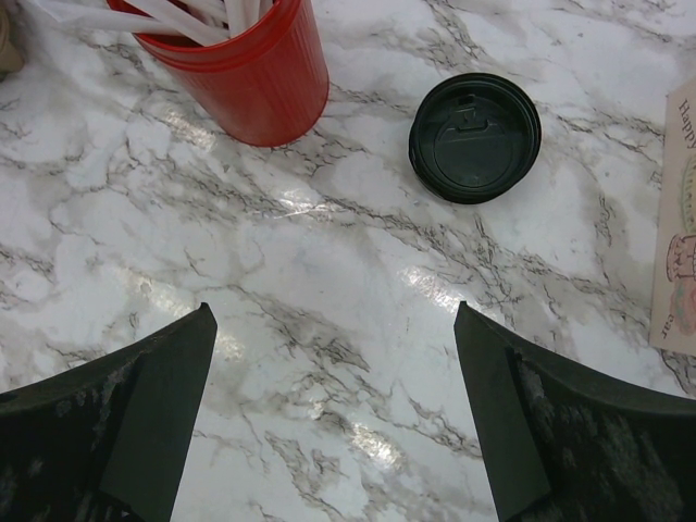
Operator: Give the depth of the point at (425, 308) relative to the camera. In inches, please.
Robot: Estimated at 13.8 in.
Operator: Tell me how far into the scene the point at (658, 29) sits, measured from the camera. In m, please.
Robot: I'd estimate 0.353 m.
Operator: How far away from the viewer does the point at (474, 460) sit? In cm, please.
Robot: Maybe 34.3 cm.
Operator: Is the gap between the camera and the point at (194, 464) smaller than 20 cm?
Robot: no
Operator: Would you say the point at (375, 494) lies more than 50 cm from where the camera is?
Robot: no
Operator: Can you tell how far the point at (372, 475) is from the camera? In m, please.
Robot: Approximately 0.346 m.
